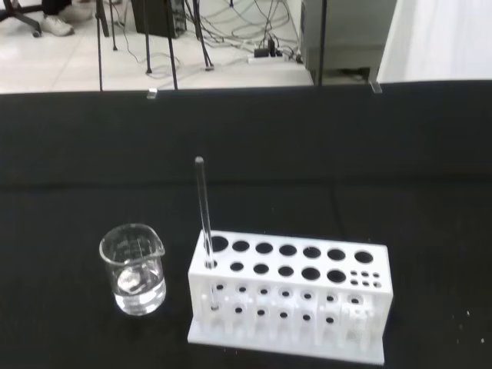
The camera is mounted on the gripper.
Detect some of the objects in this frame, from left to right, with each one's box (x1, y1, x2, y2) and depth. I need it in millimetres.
- glass beaker: [99, 224, 166, 315], 609 mm
- white power strip: [188, 231, 393, 364], 535 mm
- glass stirring rod: [195, 157, 218, 311], 540 mm
- white power strip: [248, 55, 288, 65], 2952 mm
- gray metal cabinet: [301, 0, 397, 71], 2378 mm

